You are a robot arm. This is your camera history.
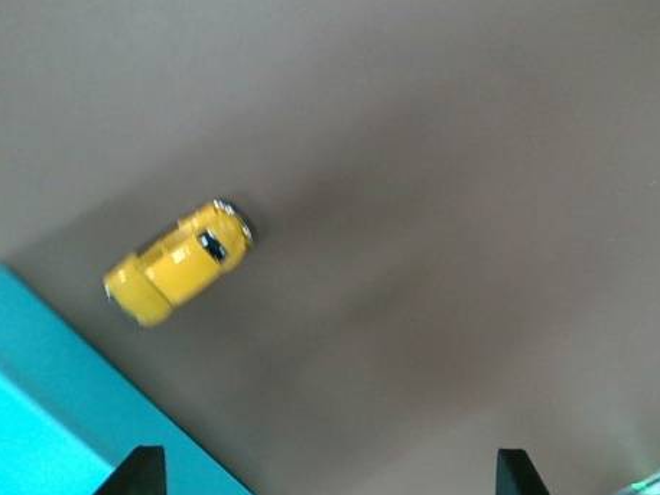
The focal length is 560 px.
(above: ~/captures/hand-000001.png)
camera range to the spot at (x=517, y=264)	45.9 cm
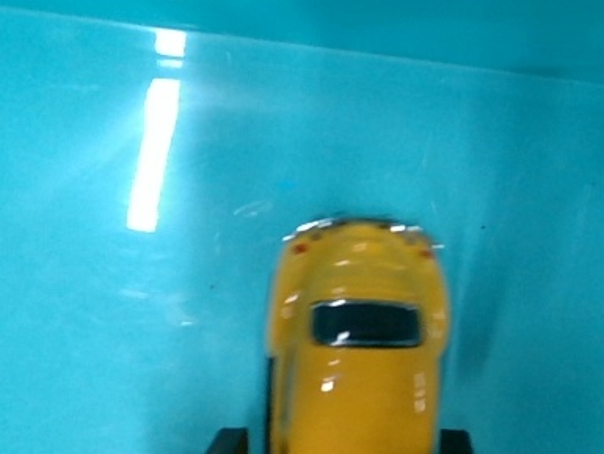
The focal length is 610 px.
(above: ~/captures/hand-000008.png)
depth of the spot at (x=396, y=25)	13.6 cm
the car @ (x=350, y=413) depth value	13.7 cm
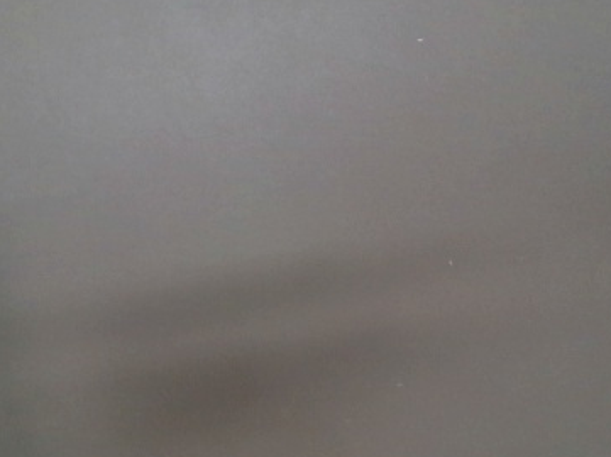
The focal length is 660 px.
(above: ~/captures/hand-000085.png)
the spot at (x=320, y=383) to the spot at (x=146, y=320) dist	16.8 cm
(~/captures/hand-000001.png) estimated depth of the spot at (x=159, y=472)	15.1 cm
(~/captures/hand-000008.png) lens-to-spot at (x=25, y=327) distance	17.4 cm
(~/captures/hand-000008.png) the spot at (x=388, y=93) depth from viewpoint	16.4 cm
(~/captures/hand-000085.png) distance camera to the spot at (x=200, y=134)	55.5 cm
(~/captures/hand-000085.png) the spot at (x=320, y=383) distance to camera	59.9 cm
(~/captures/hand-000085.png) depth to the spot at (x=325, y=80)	56.0 cm
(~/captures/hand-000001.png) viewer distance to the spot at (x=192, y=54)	37.3 cm
